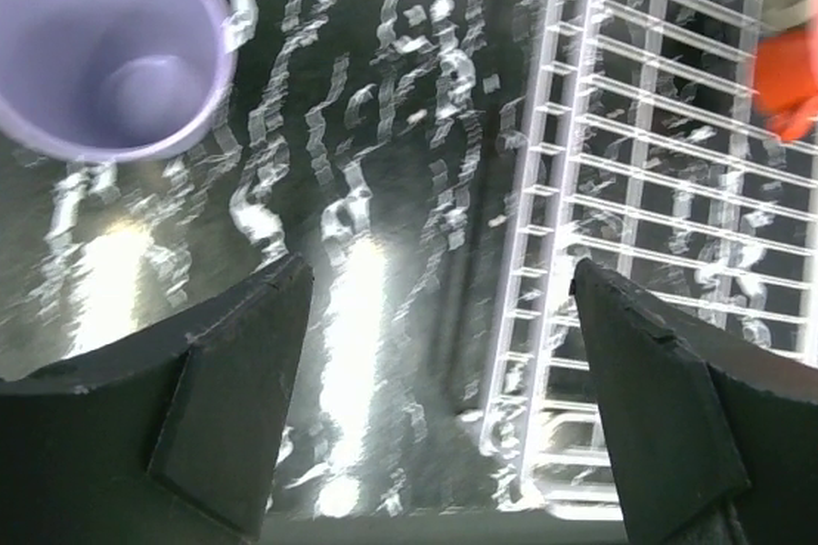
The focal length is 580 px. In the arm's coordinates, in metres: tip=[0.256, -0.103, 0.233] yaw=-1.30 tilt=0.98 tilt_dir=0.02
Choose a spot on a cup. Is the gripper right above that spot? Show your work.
Cup: pixel (107, 58)
Where the gripper would land: (322, 249)
Gap right in the image ≈ -0.120 m
Gap up in the image ≈ 0.102 m
Image right, in the arm's axes = (cos(yaw), sin(yaw)) = (cos(-1.30), sin(-1.30)) = (0.267, -0.964)
Image up, in the arm's axes = (-sin(yaw), cos(yaw)) = (0.964, 0.267)
Move = gap right × image right + gap up × image up = -0.120 × (0.267, -0.964) + 0.102 × (0.964, 0.267) = (0.066, 0.143) m
Target = tip + move = (0.256, -0.103) + (0.066, 0.143) = (0.322, 0.040) m
Distance to move = √(0.066² + 0.143²) = 0.157 m
Lined up (within 0.02 m)? 0.157 ≥ 0.02, so no
